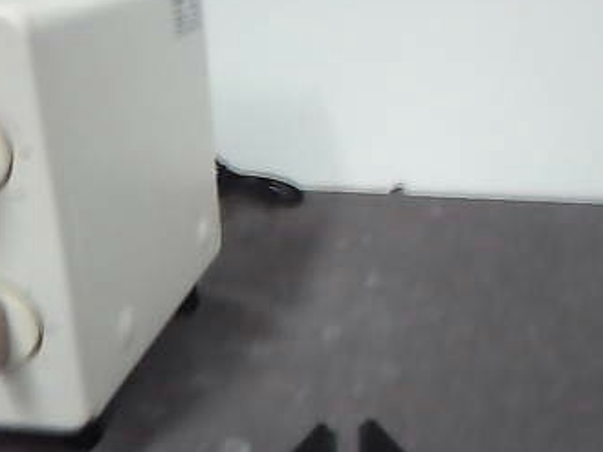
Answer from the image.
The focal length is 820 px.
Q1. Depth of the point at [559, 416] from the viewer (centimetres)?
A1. 40.9 cm

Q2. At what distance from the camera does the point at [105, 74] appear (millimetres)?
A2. 353 mm

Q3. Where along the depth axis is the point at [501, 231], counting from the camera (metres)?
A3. 0.643 m

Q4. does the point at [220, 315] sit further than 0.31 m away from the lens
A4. Yes

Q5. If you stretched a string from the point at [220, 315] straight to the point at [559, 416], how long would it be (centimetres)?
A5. 21.5 cm

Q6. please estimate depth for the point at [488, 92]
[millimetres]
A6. 685 mm

